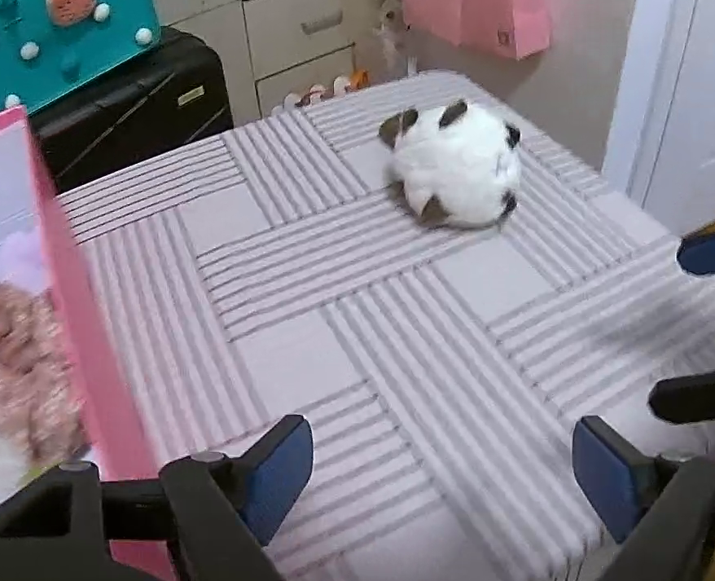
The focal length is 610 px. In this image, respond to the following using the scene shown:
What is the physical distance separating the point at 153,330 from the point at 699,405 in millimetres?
280

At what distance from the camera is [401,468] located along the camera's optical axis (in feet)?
0.885

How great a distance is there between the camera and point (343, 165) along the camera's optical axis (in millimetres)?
434

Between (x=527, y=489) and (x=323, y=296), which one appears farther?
(x=323, y=296)

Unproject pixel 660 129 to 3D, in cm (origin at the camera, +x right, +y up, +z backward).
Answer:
(51.3, 27.9, -92.7)

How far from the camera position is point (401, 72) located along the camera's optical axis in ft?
3.975

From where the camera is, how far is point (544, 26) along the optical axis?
2.864ft

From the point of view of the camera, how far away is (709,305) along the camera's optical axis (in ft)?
1.049

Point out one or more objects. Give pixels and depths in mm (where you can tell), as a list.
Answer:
- black suitcase (138,107): 839 mm
- pink box (65,287)
- teal handbag (57,18): 700 mm
- striped table (399,352): 315 mm

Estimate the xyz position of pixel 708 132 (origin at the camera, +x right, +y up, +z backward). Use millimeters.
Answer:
(666, 308, -1002)

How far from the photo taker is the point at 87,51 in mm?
784

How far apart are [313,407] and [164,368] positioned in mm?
86

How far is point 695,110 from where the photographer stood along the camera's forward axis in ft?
3.075

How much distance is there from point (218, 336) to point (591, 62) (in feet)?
2.520

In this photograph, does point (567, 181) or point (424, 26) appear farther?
point (424, 26)

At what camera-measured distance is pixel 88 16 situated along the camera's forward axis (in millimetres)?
751

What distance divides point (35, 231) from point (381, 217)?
0.227 m

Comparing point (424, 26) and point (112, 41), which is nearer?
point (112, 41)
